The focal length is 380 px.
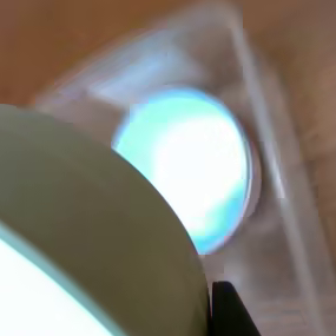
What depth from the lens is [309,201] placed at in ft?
0.896

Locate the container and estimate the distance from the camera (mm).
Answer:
(282, 206), 285 mm

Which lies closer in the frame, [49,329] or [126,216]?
[126,216]

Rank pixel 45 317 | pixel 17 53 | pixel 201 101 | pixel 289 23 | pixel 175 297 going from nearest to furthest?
1. pixel 175 297
2. pixel 45 317
3. pixel 201 101
4. pixel 289 23
5. pixel 17 53

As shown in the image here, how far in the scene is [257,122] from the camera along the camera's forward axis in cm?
30.2

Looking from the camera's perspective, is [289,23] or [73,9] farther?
[73,9]

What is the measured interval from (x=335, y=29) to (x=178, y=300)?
264mm

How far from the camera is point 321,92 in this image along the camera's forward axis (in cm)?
27.3

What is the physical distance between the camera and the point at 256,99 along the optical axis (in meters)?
0.304

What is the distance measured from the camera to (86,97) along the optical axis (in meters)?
0.296

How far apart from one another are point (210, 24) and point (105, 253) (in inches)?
7.41

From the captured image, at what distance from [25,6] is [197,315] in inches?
19.50

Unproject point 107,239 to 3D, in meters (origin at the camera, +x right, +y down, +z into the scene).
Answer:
(-0.010, 0.012, 0.066)

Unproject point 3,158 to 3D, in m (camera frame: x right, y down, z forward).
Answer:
(-0.027, -0.002, 0.067)

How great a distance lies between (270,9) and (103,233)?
0.948ft

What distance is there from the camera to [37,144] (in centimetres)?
7.5

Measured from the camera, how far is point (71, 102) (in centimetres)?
29.8

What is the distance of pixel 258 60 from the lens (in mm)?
305
